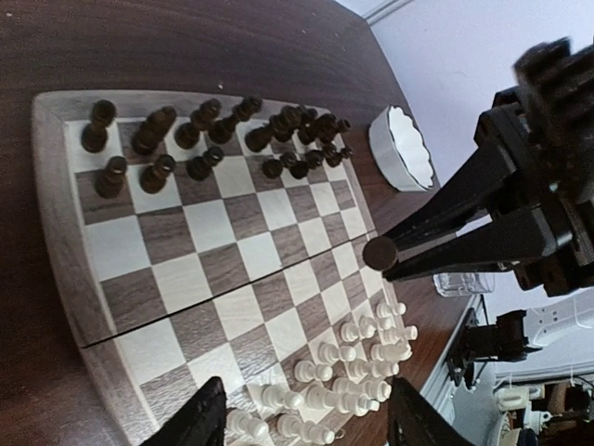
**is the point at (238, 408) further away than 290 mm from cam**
No.

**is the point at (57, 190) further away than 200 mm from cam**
No.

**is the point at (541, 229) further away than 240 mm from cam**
No.

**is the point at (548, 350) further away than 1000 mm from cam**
No.

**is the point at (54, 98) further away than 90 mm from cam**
Yes.

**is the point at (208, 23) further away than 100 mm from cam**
Yes.

